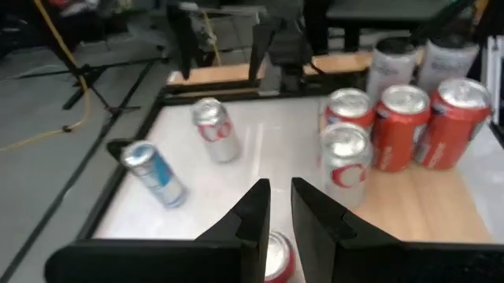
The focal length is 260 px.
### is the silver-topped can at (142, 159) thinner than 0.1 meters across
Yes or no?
yes

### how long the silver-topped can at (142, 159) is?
0.141 meters

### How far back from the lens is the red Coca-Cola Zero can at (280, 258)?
0.267 meters

